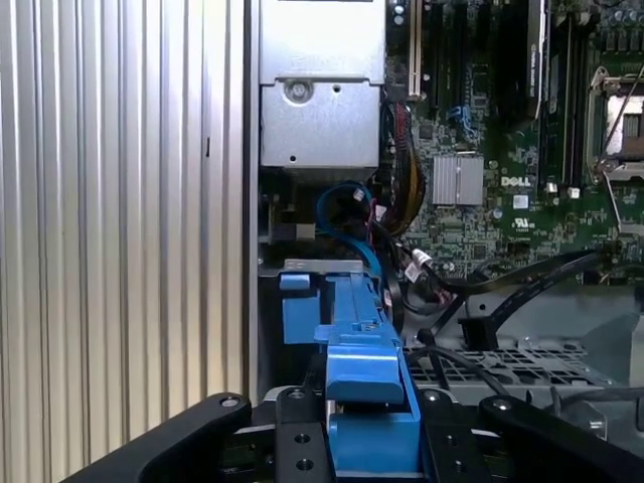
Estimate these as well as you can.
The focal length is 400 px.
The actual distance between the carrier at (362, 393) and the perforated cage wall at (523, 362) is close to 28.5 cm.
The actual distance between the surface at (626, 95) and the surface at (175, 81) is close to 40.5 cm.
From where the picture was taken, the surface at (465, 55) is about 34.3 cm away.
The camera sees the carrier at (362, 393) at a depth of 10.2 cm.
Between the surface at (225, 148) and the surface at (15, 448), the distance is 36.2 cm.
